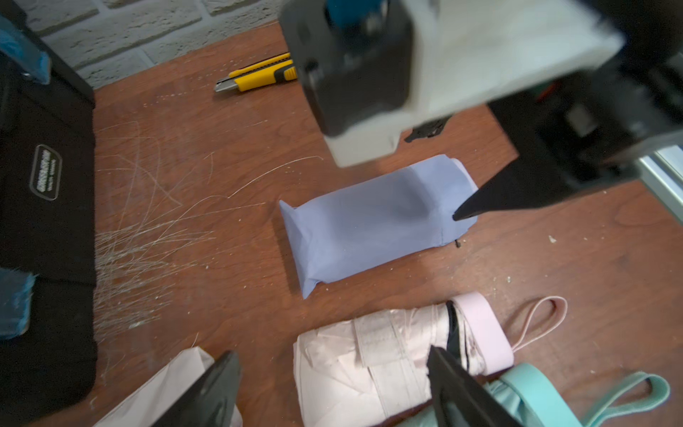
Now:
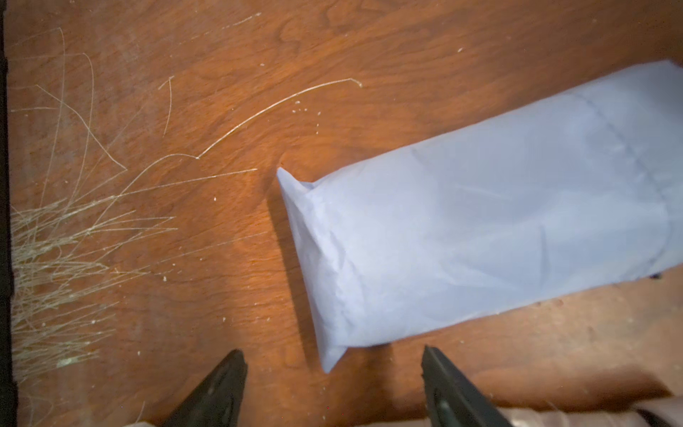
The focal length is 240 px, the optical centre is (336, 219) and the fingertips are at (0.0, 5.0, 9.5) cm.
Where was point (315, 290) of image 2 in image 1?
[299, 256]
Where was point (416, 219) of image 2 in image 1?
[346, 220]
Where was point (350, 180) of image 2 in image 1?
[316, 206]
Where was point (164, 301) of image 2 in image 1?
[206, 280]
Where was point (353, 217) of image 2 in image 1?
[318, 223]
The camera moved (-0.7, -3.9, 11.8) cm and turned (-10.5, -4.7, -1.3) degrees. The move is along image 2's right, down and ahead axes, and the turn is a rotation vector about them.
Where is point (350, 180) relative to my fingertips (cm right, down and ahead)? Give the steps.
In image 1: (316, 206)
Lens distortion: small
Without the rotation = (316, 206) rotated by (10.5, 4.7, 1.3) degrees = (336, 161)
Shift in y = 161 - 180 = -19 px
Pixels from centre = 161 - 219 = -58 px
Depth = (focal length · move down - pixels from centre · move ahead) / shift = (240 · (-3.9) - (-58) · 11.8) / (-19) = (-936 - (-684.4)) / (-19) = -251.6 / (-19) = 13.2 cm
Right of the camera ≈ 0.8 cm
Down from the camera ≈ -2.0 cm
From the fingertips = (right, down, depth) - fingertips = (0.8, -2.0, 13.2) - (0.0, 5.0, 9.5) = (0.8, -7.0, 3.7) cm
Between the fingers? no
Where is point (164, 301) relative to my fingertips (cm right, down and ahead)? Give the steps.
In image 1: (206, 280)
Lens distortion: small
Without the rotation = (206, 280) rotated by (10.5, 4.7, 1.3) degrees = (233, 231)
Shift in y = 231 - 301 = -70 px
Pixels from centre = 231 - 219 = 12 px
Depth = (focal length · move down - pixels from centre · move ahead) / shift = (240 · (-3.9) - 12 · 11.8) / (-70) = (-936 - 141.6) / (-70) = -1077.6 / (-70) = 15.4 cm
Right of the camera ≈ -11.0 cm
Down from the camera ≈ 4.9 cm
From the fingertips = (right, down, depth) - fingertips = (-11.0, 4.9, 15.4) - (0.0, 5.0, 9.5) = (-11.0, -0.1, 5.9) cm
Between the fingers? no
